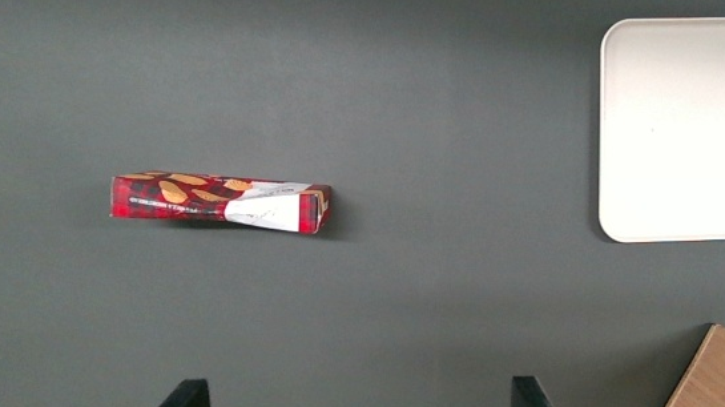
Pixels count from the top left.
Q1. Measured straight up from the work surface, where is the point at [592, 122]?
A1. about 0.0 cm

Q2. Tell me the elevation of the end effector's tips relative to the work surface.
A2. about 46.9 cm

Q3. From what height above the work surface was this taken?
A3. about 62.6 cm

